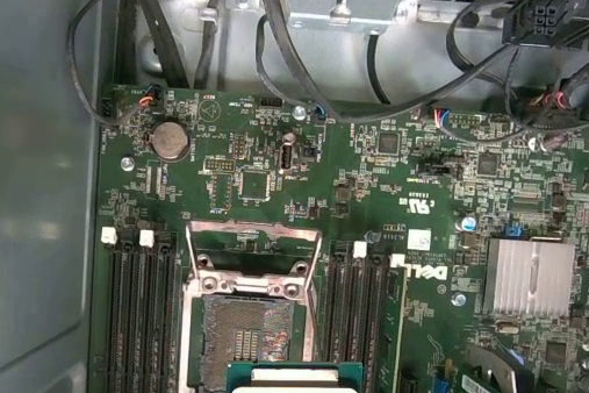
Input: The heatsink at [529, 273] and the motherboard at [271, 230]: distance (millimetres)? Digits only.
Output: 147
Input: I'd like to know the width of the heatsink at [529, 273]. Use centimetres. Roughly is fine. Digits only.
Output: 5
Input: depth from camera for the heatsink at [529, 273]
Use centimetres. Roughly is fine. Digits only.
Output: 26
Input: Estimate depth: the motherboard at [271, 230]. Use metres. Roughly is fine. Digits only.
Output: 0.26
